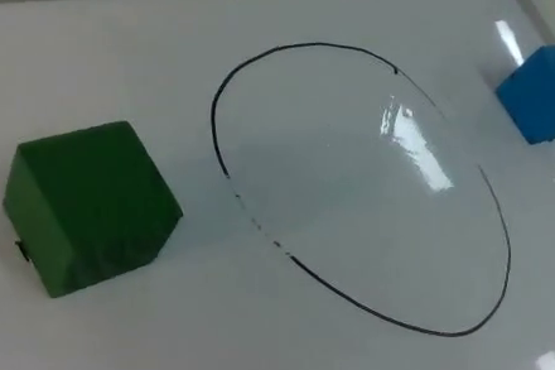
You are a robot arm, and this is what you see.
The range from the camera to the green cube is 30.5 centimeters.
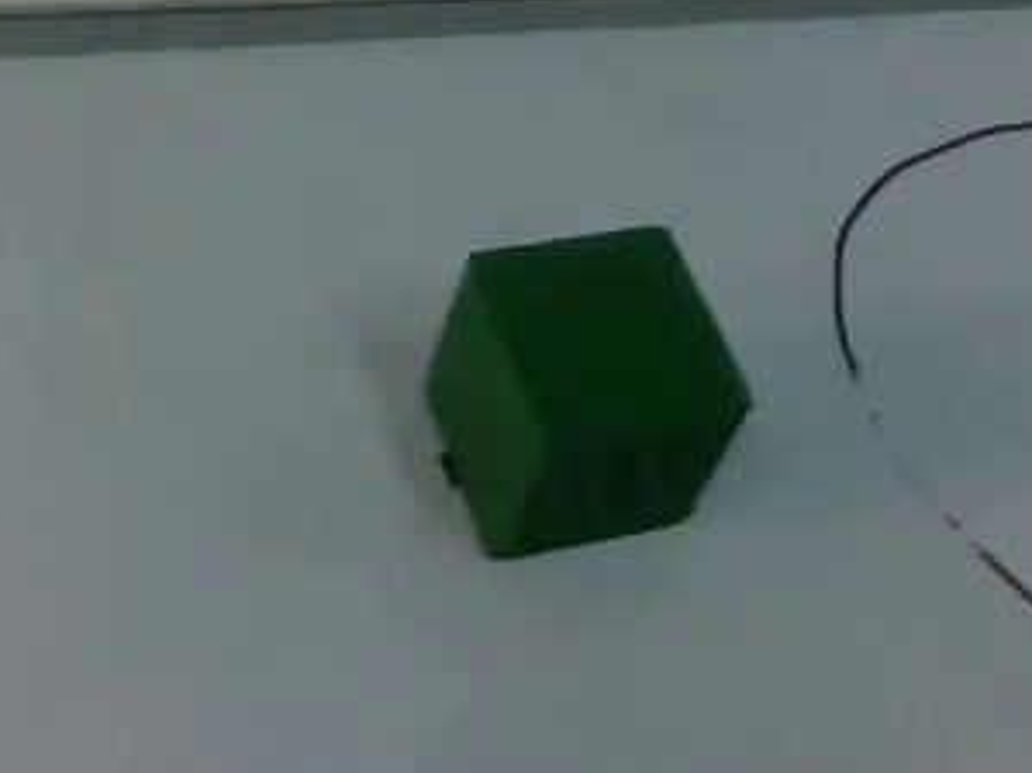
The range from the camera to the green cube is 42.8 centimeters.
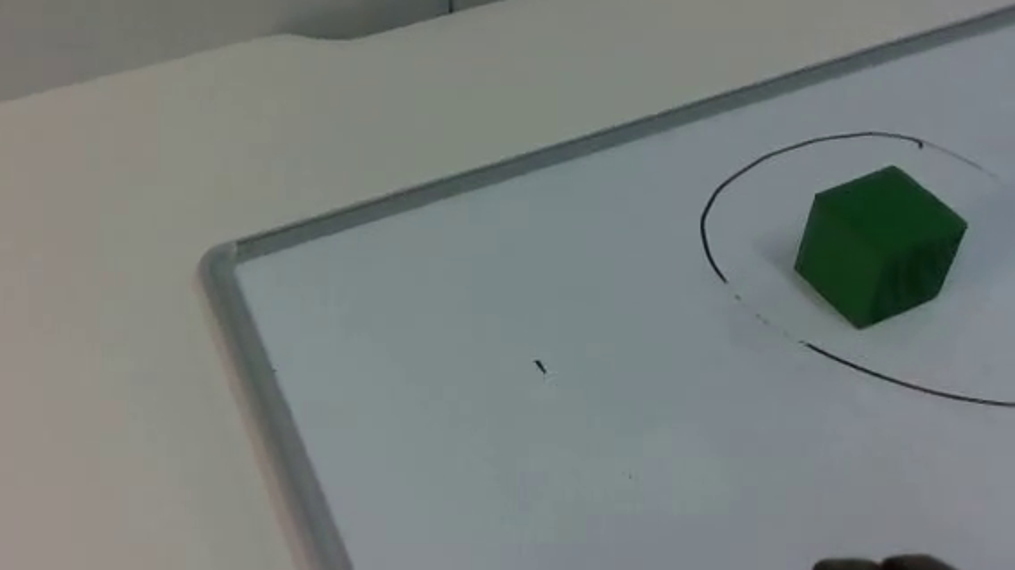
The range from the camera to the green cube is 50.4 centimeters.
